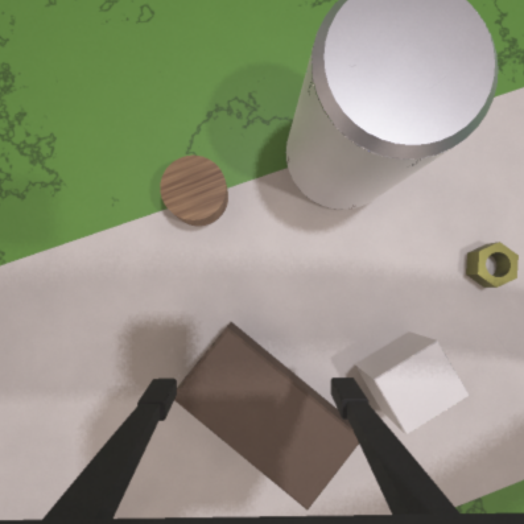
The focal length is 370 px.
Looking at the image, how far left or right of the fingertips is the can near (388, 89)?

51 millimetres right

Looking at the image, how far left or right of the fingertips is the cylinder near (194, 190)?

35 millimetres left

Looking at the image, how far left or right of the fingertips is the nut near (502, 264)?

164 millimetres right

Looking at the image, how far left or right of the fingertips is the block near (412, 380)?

88 millimetres right

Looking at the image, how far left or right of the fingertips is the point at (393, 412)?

77 millimetres right

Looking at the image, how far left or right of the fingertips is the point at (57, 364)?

126 millimetres left

